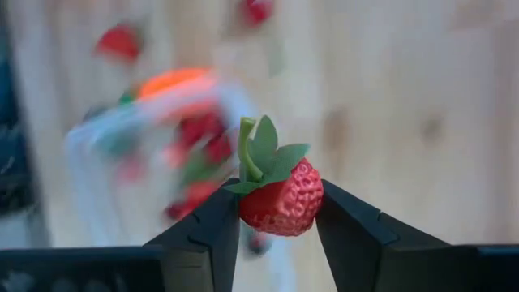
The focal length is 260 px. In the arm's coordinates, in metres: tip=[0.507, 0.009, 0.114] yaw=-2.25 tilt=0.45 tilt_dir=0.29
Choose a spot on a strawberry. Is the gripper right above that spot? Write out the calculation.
Strawberry: at (279, 199)
Going straight down, the gripper lands at: (284, 191)
Error right in the image ~ 0.005 m
Error up in the image ~ 0.004 m
Image right, in the arm's axes = (cos(yaw), sin(yaw)) = (cos(-2.25), sin(-2.25)) = (-0.628, -0.778)
Image up, in the arm's axes = (-sin(yaw), cos(yaw)) = (0.778, -0.628)
Move = error right * image right + error up * image up = 0.005 * (-0.628, -0.778) + 0.004 * (0.778, -0.628) = (0.000, -0.006) m
Target = tip + move = (0.507, 0.009) + (0.000, -0.006) = (0.507, 0.003) m
Length of the move = sqrt(0.000**2 + (-0.006)**2) = 0.006 m
Lined up (within 0.02 m)? 0.006 < 0.02, so yes
